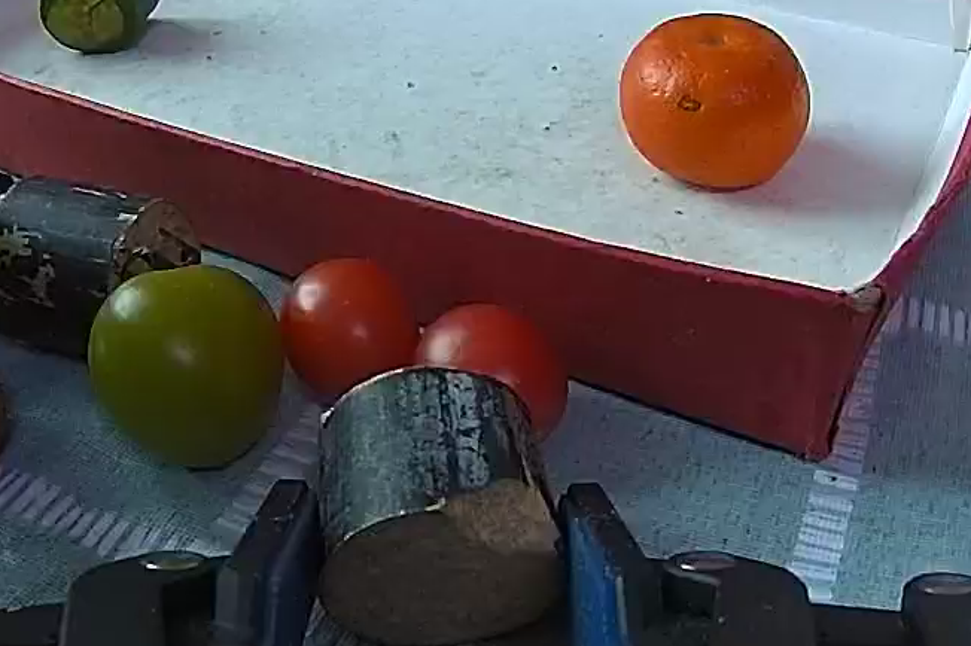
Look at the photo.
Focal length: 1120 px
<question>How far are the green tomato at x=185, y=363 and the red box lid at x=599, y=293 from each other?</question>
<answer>about 7.0 cm</answer>
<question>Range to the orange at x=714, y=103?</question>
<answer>about 23.9 cm</answer>
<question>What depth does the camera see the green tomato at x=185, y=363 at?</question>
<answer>about 18.0 cm</answer>
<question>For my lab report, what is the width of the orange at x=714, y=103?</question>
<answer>about 4.4 cm</answer>
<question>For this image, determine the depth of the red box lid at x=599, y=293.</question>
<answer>about 18.6 cm</answer>
